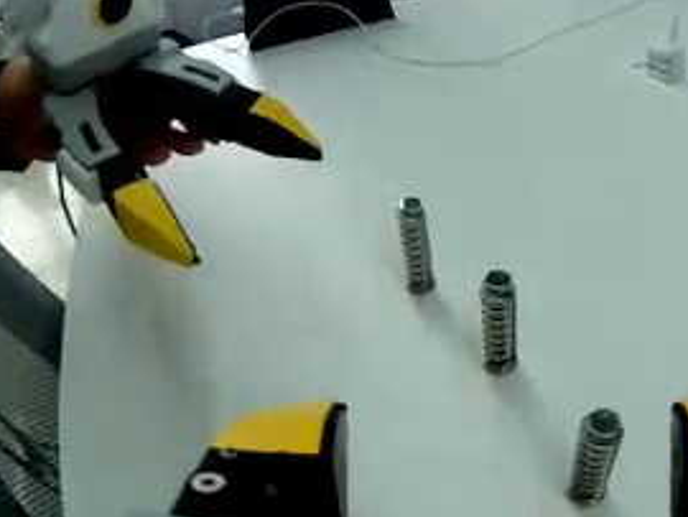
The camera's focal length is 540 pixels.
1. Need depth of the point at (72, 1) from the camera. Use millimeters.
Roughly 220 millimeters from the viewpoint.
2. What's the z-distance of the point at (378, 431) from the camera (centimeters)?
The camera is 24.2 centimeters from the point at (378, 431).
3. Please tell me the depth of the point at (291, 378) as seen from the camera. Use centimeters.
Close to 27.6 centimeters.
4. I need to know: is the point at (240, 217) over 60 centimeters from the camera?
No
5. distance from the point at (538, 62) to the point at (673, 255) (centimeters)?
Estimated: 34.8 centimeters.
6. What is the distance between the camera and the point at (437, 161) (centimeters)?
About 41.5 centimeters.
